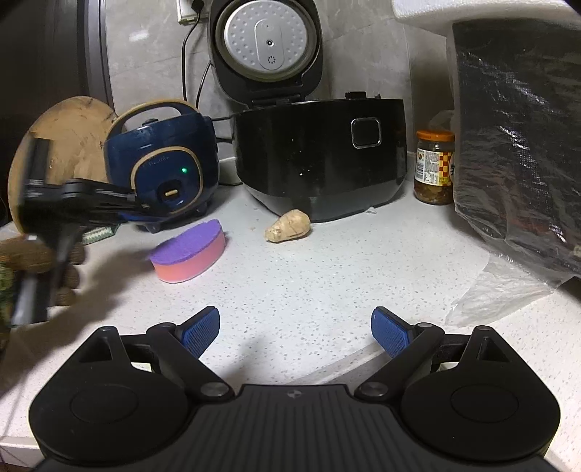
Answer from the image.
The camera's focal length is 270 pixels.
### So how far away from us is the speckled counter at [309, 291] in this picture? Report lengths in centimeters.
25.6

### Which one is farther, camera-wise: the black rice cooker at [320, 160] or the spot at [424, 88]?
spot at [424, 88]

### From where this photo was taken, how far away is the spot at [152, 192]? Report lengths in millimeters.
370

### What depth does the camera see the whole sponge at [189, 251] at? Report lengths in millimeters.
295

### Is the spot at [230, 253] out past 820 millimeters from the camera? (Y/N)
N

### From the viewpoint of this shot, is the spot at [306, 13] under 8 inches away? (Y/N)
N

